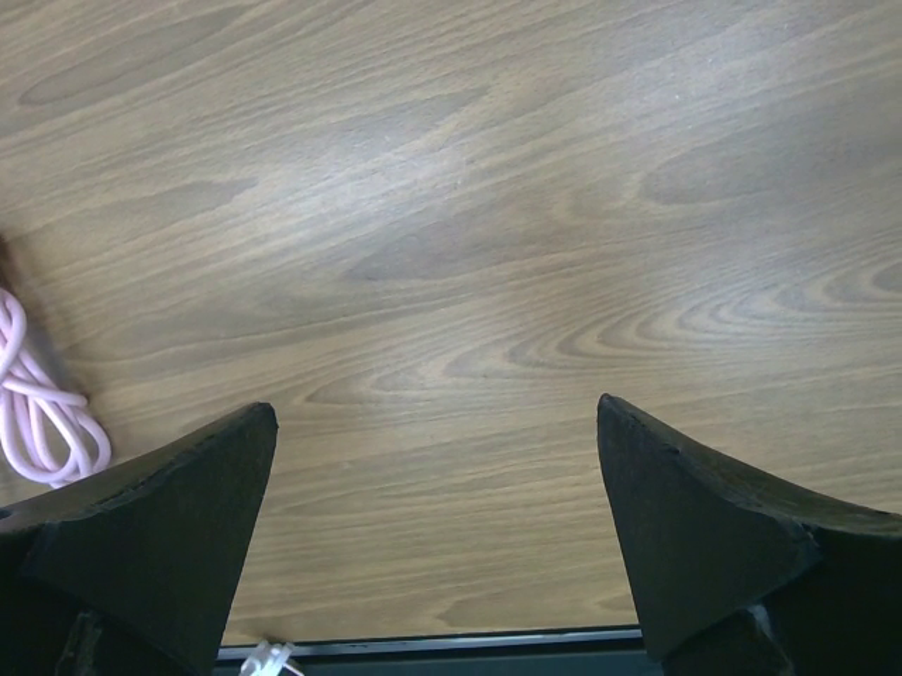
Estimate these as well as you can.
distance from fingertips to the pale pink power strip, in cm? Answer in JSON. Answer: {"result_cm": 33.1}
